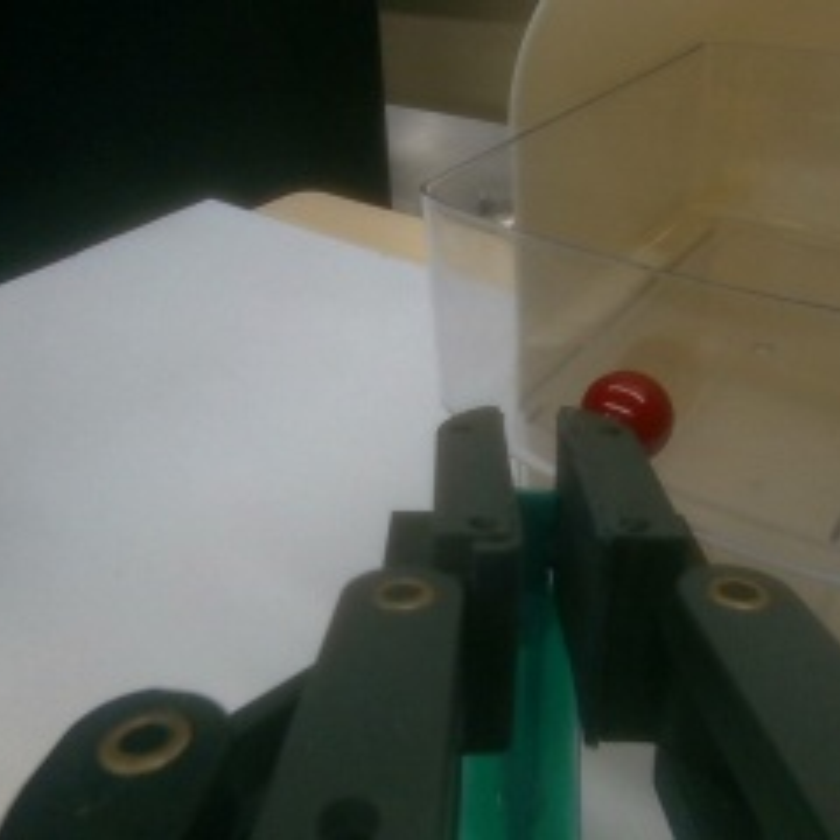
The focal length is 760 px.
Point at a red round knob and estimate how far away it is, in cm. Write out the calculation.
Location: (624, 393)
Edge pixels: (595, 378), (670, 429)
Size in pixels = √((670 - 595)² + (429 - 378)²) = 91 px
True size ≈ 1.6 cm
Depth = focal length · true size / size in pixels = 760 · 1.6 / 91 = 13.4 cm
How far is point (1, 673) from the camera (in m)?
0.27
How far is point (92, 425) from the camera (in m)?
0.39
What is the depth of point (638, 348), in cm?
13.8
